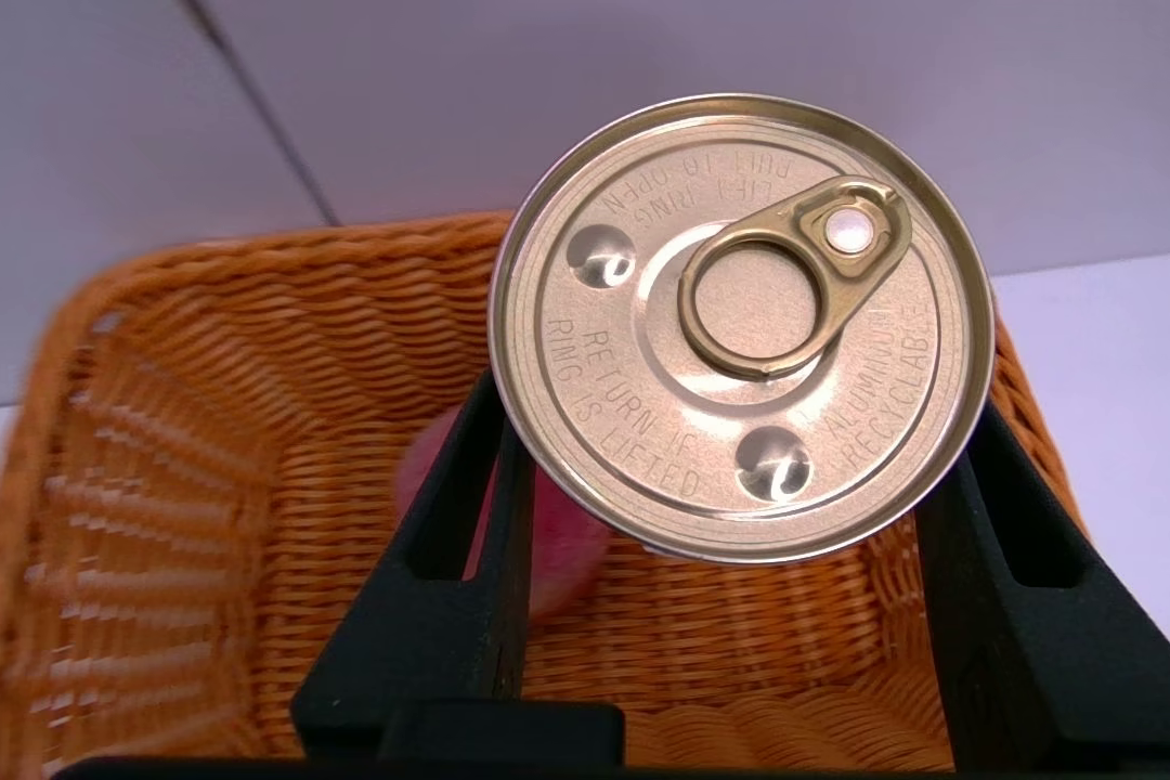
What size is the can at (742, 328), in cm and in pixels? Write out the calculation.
Physical size ~ 7.0 cm
Edges: (489, 328), (993, 328)
Size in the image = 993 - 489 = 504 px
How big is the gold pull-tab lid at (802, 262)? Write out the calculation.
Physical size ~ 3.6 cm
Edges: (696, 351), (892, 188)
Size in the image = sqrt((892 - 696)**2 + (351 - 188)**2) = 255 px
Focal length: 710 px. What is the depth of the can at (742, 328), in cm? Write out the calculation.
Depth = focal length * physical size / size in the image = 710 * 7.0 / 504 = 9.9 cm
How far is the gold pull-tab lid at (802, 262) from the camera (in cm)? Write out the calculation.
Depth = focal length * physical size / size in the image = 710 * 3.6 / 255 = 10.0 cm
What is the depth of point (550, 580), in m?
0.220
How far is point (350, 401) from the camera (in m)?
0.281
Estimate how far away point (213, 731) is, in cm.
22.5
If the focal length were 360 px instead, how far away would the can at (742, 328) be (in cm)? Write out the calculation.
Depth = focal length * physical size / size in the image = 360 * 7.0 / 504 = 5.0 cm
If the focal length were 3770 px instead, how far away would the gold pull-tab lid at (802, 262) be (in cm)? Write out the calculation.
Depth = focal length * physical size / size in the image = 3770 * 3.6 / 255 = 53.2 cm
